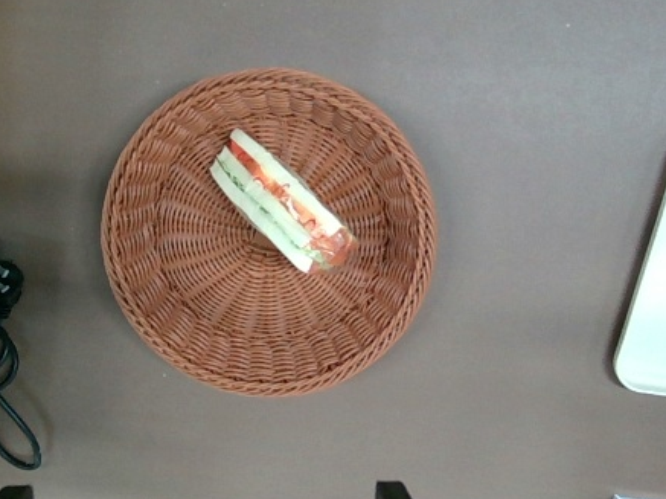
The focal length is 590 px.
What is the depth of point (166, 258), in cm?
57.0
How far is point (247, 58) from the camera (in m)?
0.54
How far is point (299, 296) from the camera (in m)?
0.58
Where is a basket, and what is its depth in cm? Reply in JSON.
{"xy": [204, 289], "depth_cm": 57.6}
